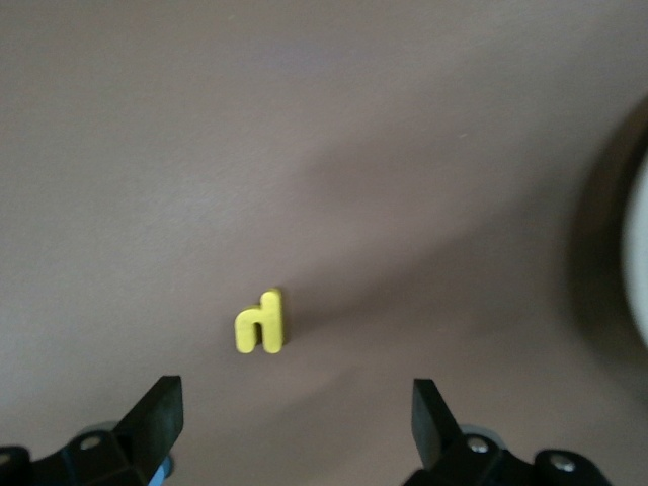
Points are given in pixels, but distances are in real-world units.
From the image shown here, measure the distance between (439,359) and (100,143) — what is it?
0.684ft

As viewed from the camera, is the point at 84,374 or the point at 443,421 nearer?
the point at 443,421

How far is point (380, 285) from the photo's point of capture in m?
0.202

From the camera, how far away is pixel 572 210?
7.39 inches

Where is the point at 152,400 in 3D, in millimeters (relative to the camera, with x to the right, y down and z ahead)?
(-57, 51, 128)

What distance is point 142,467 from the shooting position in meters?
0.116

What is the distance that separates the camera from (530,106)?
0.594 ft

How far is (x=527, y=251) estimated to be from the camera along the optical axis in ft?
0.634

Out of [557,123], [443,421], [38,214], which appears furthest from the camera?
[38,214]

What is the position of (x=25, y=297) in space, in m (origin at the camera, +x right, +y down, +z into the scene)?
(-0.167, 0.029, 0.216)

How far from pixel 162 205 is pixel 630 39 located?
0.763 feet

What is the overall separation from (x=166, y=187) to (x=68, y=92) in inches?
2.64

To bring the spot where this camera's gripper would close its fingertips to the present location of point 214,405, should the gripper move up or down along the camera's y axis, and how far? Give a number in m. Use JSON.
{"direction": "down", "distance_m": 0.031}

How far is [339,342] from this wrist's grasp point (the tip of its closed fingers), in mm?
49

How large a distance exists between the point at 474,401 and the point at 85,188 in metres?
0.235

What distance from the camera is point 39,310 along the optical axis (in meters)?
0.217

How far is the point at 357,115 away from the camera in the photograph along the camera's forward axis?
7.37 inches

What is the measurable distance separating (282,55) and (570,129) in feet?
0.457

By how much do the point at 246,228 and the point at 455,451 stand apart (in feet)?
0.455

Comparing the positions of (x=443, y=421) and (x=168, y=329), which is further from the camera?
(x=168, y=329)

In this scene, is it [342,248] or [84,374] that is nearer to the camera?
[342,248]

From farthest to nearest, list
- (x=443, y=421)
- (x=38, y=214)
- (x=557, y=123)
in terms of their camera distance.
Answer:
(x=38, y=214)
(x=557, y=123)
(x=443, y=421)

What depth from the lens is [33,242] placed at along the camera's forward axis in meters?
0.210

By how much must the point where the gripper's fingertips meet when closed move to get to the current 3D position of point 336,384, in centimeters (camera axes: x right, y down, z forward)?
(1.6, 1.6, 4.9)

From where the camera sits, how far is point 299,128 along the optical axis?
19.0 centimetres

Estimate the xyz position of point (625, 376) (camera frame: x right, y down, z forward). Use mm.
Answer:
(155, 68, 202)

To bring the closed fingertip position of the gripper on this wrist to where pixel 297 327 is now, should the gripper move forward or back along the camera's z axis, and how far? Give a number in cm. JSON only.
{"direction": "forward", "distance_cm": 4.5}
